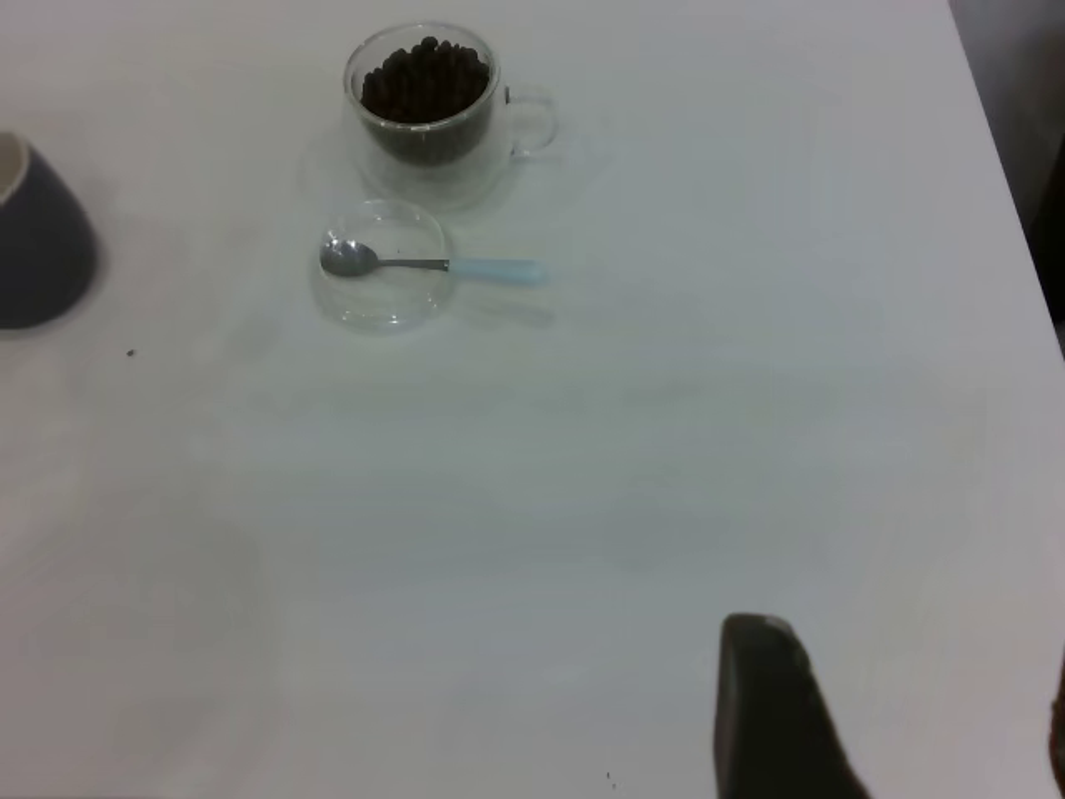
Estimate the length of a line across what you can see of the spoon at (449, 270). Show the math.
Actual size ~ 12.9 cm
Endpoints: (321, 254), (543, 282)
Size in pixels = sqrt((543 - 321)**2 + (282 - 254)**2) = 224 px
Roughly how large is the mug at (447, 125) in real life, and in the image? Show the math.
Actual size ~ 10.6 cm
Endpoints: (376, 34), (494, 185)
Size in pixels = sqrt((494 - 376)**2 + (185 - 34)**2) = 192 px
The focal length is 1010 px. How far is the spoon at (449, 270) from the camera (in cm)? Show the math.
Distance from the camera = focal length * actual size / size in pixels = 1010 * 12.9 / 224 = 58.2 cm
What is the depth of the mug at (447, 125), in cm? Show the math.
Distance from the camera = focal length * actual size / size in pixels = 1010 * 10.6 / 192 = 55.8 cm
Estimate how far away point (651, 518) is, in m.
0.492
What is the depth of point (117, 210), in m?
0.608
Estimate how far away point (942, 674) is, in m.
0.449
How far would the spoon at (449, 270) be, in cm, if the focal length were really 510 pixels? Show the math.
Distance from the camera = focal length * actual size / size in pixels = 510 * 12.9 / 224 = 29.4 cm
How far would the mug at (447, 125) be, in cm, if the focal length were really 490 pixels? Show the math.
Distance from the camera = focal length * actual size / size in pixels = 490 * 10.6 / 192 = 27.1 cm
